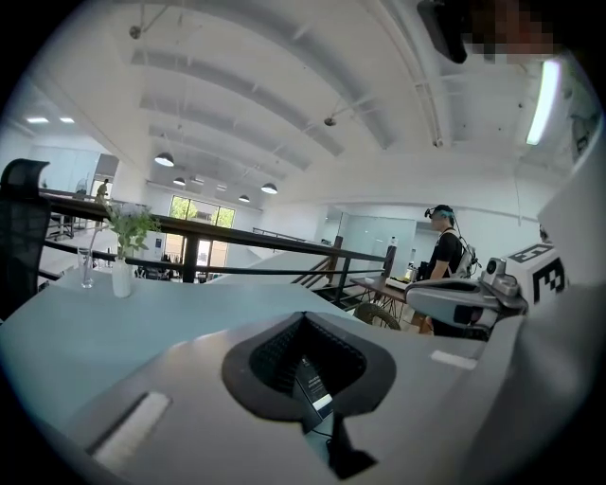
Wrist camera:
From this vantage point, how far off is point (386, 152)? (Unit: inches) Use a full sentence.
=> The camera sees point (386, 152) at a depth of 106.4 in.
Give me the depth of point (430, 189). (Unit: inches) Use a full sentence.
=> Measured from the camera, point (430, 189) is 79.7 in away.
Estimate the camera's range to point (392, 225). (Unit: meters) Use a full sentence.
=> From the viewpoint of this photo, point (392, 225) is 4.091 m away.
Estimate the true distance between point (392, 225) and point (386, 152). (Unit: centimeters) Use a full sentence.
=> The real-world distance between point (392, 225) and point (386, 152) is approximately 226.6 cm.
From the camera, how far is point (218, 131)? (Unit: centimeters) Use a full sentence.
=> The range from the camera to point (218, 131) is 306.4 cm.
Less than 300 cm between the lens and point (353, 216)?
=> nope
